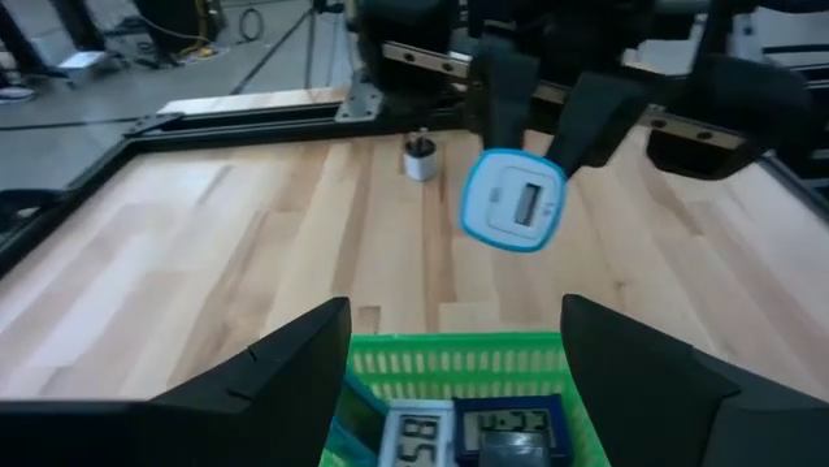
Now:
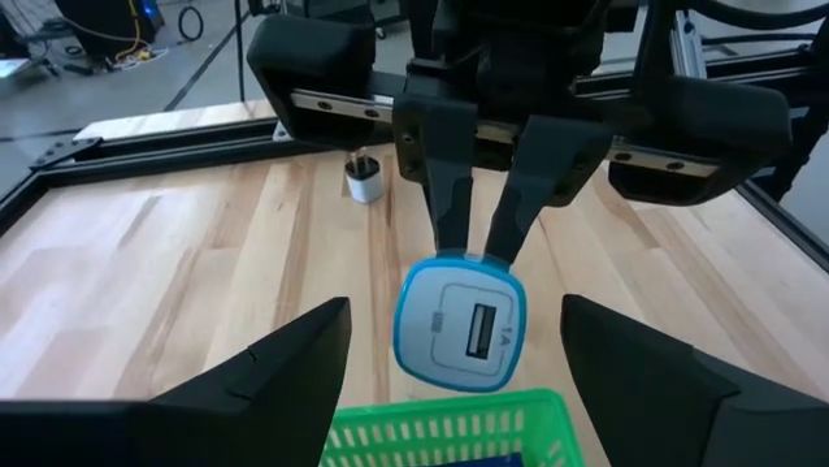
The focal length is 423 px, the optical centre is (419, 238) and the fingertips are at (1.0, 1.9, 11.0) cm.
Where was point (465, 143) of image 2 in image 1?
[526, 89]
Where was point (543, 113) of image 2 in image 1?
[593, 70]
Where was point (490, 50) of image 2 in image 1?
[555, 15]
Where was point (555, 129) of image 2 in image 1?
[601, 83]
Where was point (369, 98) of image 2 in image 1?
[447, 53]
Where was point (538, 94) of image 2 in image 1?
[591, 60]
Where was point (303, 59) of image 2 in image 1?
[402, 9]
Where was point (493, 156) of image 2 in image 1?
[544, 118]
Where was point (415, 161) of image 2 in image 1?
[479, 110]
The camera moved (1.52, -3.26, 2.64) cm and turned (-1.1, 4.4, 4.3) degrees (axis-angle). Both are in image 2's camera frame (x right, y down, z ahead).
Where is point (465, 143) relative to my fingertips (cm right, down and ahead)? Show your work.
Match in image 1: (526, 89)
Lens distortion: small
With the camera's turn undone = (526, 89) rotated by (1.1, -4.4, -4.3) degrees = (481, 76)
Parallax in y = 76 - 143 = -67 px
Pixels from centre = 76 - 238 = -162 px
Depth = (focal length * move down - pixels from centre * move ahead) / parallax = (423 * (-3.26) - (-162) * 2.64) / (-67) = (-1378.98 - (-427.68)) / (-67) = -951.3 / (-67) = 14.2 cm
Right of the camera = (x - centre x) * depth / focal length = (465 - 419) * 14.2 / 423 = 1.5 cm
Down from the camera = (y - centre y) * depth / focal length = (143 - 238) * 14.2 / 423 = -3.2 cm
From the fingertips = (right, down, depth) - fingertips = (1.5, -3.2, 14.2) - (1.0, 1.9, 11.0) = (0.5, -5.1, 3.2) cm
Between the fingers? no
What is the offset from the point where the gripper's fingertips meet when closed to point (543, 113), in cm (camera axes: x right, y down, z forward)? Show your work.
Match in image 1: (593, 70)
Lens distortion: small
With the camera's turn undone = (593, 70) rotated by (1.1, -4.4, -4.3) degrees = (544, 54)
Parallax in y = 54 - 113 = -59 px
Pixels from centre = 54 - 238 = -184 px
Depth = (focal length * move down - pixels from centre * move ahead) / parallax = (423 * (-3.26) - (-184) * 2.64) / (-59) = (-1378.98 - (-485.76)) / (-59) = -893.22 / (-59) = 15.1 cm
Right of the camera = (x - centre x) * depth / focal length = (543 - 419) * 15.1 / 423 = 4.4 cm
Down from the camera = (y - centre y) * depth / focal length = (113 - 238) * 15.1 / 423 = -4.5 cm
From the fingertips = (right, down, depth) - fingertips = (4.4, -4.5, 15.1) - (1.0, 1.9, 11.0) = (3.4, -6.4, 4.1) cm
Between the fingers? no
